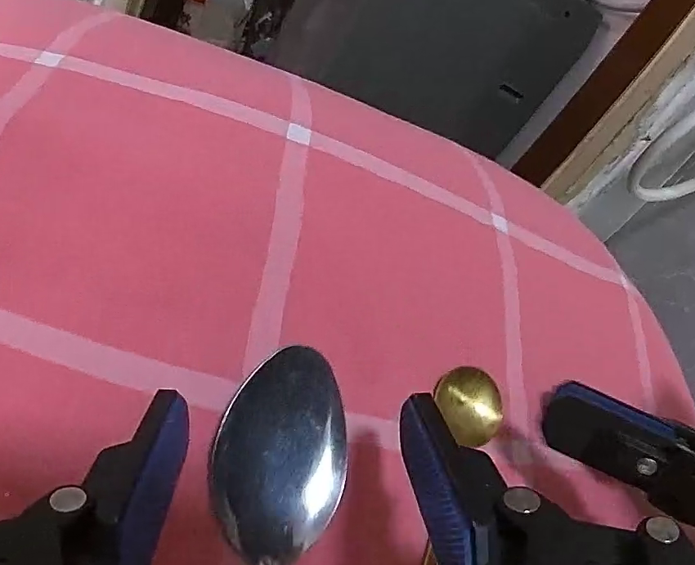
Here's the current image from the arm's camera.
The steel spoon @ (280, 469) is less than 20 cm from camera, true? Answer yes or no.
Yes

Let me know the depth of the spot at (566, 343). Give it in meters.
0.212 m, roughly.

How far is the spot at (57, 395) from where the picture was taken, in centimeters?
10.4 cm, roughly.

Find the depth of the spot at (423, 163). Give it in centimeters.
22.3 cm.

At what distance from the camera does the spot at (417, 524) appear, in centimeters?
The spot at (417, 524) sits about 13.4 cm away.

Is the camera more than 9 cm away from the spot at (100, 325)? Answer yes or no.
Yes

